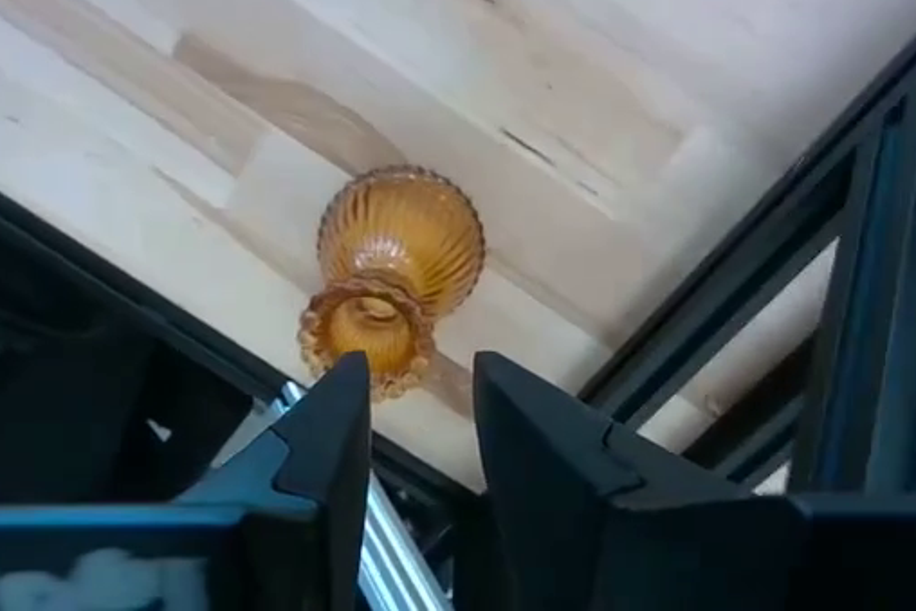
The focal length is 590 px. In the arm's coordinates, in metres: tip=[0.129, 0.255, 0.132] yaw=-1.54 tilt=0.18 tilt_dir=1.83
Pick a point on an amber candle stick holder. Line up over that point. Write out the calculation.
Amber candle stick holder: pixel (399, 235)
Going straight down, the gripper lands at: (465, 207)
Error right in the picture ≈ -0.022 m
Error up in the picture ≈ -0.003 m
Picture right, in the arm's axes = (cos(yaw), sin(yaw)) = (cos(-1.54), sin(-1.54)) = (0.031, -1.000)
Picture up, in the arm's axes = (-sin(yaw), cos(yaw)) = (1.000, 0.031)
Move = error right × picture right + error up × picture up = -0.022 × (0.031, -1.000) + (-0.003) × (1.000, 0.031) = (-0.004, 0.022) m
Target = tip + move = (0.129, 0.255) + (-0.004, 0.022) = (0.125, 0.277) m
Distance to move = √((-0.004)² + 0.022²) = 0.022 m
Already lined up (within 0.02 m)? 0.022 ≥ 0.02, so no
